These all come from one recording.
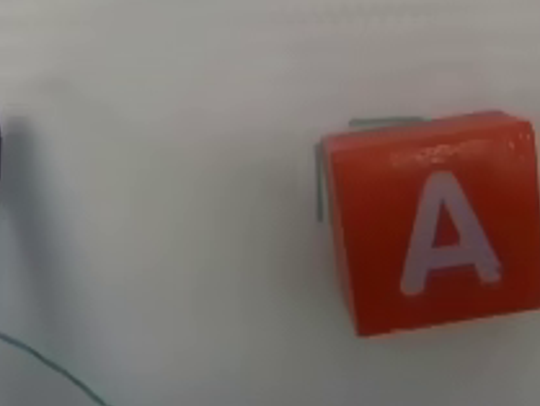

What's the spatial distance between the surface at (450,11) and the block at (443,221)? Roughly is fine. Straight-line distance, the surface at (450,11) to the block at (443,221): 3 cm.
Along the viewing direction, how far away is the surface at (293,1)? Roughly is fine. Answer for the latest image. Along the camera's viewing axis, the surface at (293,1) is 13 cm out.
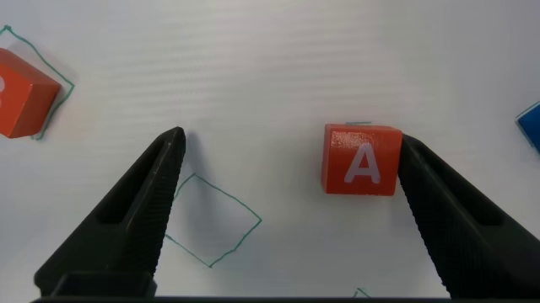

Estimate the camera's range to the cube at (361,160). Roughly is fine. From where the picture was taken, the cube at (361,160) is about 11 cm away.
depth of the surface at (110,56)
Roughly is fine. The range from the camera to the surface at (110,56) is 13 cm.
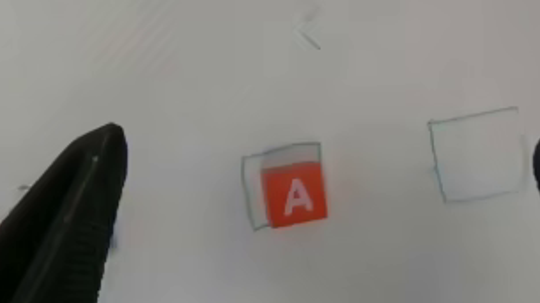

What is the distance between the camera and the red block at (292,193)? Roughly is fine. The red block at (292,193) is at a depth of 29 cm.
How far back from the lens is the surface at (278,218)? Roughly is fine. The depth at the surface at (278,218) is 29 cm.
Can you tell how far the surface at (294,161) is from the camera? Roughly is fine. The camera's distance to the surface at (294,161) comes out to 31 cm.
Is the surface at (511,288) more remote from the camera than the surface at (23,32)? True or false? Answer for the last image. true
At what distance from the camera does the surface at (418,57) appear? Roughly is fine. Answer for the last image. The depth at the surface at (418,57) is 32 cm.
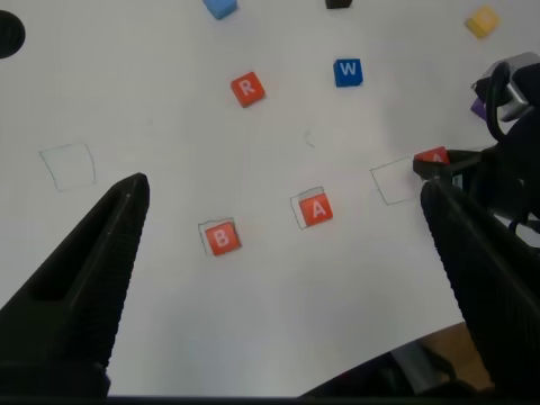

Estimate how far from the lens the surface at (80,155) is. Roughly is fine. The surface at (80,155) appears at a camera distance of 39 cm.
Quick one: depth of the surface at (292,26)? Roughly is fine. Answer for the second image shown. The camera's distance to the surface at (292,26) comes out to 12 cm.
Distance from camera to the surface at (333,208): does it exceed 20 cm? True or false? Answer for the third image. true
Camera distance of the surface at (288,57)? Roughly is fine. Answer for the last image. From the lens, the surface at (288,57) is about 45 cm away.
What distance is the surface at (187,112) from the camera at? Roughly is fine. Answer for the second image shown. From the lens, the surface at (187,112) is about 13 cm away.
